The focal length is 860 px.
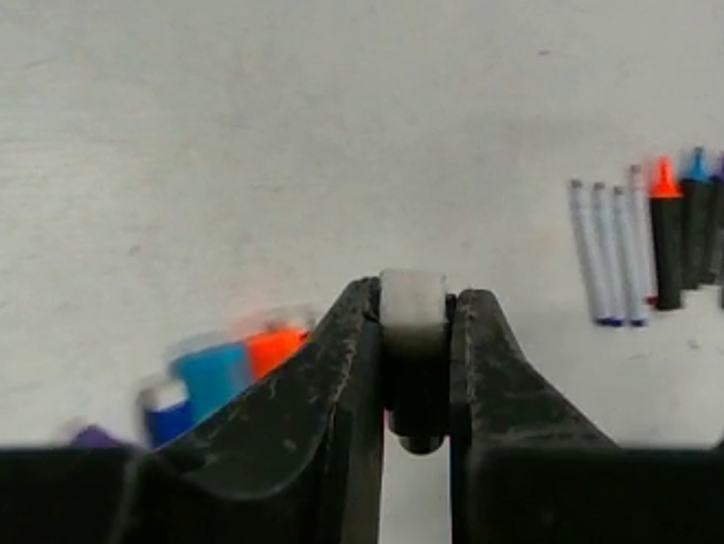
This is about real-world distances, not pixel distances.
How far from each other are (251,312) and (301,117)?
0.282 ft

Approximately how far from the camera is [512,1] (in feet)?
1.52

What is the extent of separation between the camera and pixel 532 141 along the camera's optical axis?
469mm

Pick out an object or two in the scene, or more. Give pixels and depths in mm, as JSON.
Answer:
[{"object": "small pen cap", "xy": [411, 327], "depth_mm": 127}]

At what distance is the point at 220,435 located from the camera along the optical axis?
3.41 inches

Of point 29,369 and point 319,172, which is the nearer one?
point 29,369

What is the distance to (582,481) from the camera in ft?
0.11

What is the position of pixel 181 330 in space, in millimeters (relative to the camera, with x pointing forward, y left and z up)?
(333, 67, -21)

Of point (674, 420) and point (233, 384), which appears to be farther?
point (674, 420)

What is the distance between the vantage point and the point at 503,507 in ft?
0.11

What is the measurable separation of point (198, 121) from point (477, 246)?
0.16m

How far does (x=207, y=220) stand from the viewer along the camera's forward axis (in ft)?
1.12

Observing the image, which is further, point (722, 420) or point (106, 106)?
point (722, 420)

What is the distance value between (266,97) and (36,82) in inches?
3.63

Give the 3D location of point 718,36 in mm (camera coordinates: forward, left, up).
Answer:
(616, -269, 178)

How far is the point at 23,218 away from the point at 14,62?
0.171 ft

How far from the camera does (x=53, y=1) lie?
0.30m

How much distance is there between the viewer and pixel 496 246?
0.45 meters
